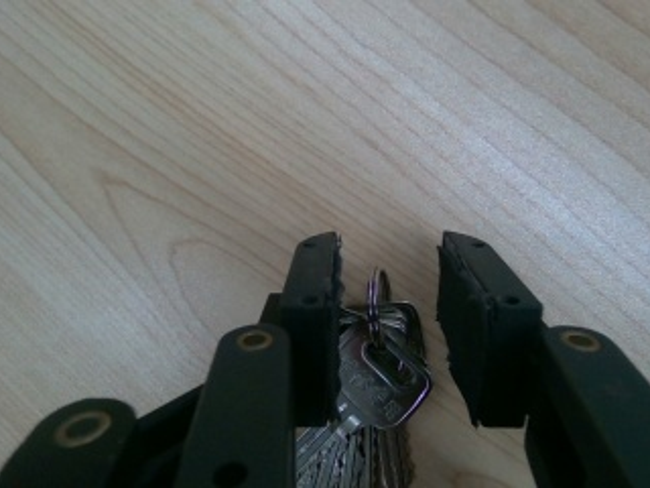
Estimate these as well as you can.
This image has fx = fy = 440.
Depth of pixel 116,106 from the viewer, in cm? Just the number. 13.1
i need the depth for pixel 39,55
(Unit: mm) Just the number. 135
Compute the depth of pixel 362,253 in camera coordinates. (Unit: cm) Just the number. 11.9
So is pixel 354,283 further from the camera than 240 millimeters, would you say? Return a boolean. False
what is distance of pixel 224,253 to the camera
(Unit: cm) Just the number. 12.6
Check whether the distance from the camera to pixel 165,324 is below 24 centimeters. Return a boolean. True
